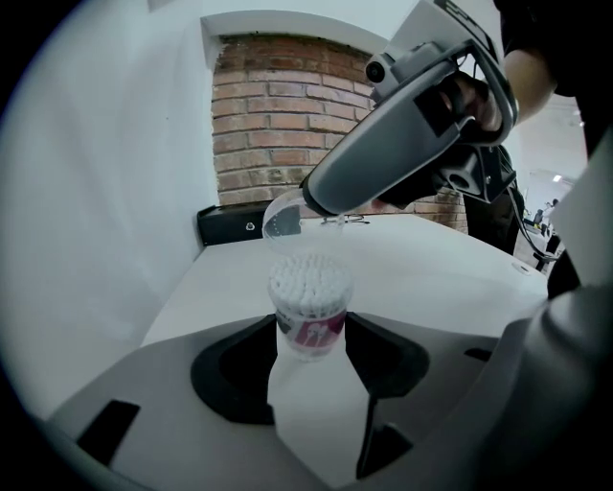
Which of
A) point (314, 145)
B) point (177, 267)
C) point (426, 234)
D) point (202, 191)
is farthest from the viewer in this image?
point (314, 145)

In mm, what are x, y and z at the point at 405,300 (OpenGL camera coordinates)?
(121, -70, -154)

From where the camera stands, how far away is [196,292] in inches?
6.66

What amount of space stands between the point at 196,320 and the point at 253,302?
0.071 m

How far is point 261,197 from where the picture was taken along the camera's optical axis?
43.0cm

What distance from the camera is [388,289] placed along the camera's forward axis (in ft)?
0.576

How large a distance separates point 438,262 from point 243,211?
419 millimetres

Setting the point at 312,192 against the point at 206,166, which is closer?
the point at 312,192

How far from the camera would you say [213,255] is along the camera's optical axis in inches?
10.35

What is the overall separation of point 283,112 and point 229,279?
1.574ft

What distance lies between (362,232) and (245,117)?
0.479 metres

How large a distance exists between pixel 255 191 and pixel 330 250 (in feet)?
1.007

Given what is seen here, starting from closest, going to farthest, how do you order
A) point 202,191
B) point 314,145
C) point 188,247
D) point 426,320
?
point 426,320
point 188,247
point 202,191
point 314,145

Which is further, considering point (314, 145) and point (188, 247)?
point (314, 145)

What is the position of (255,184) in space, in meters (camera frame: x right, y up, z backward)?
(-0.163, 0.184, -0.411)

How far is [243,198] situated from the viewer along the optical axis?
0.417m

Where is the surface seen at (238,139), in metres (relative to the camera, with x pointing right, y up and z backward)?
(-0.204, 0.310, -0.348)

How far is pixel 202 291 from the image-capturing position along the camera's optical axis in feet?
0.571

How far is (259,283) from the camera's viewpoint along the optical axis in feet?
0.633

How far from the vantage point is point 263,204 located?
0.360 meters

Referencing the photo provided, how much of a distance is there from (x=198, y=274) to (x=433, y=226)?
700 millimetres

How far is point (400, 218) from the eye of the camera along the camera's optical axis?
52.6cm
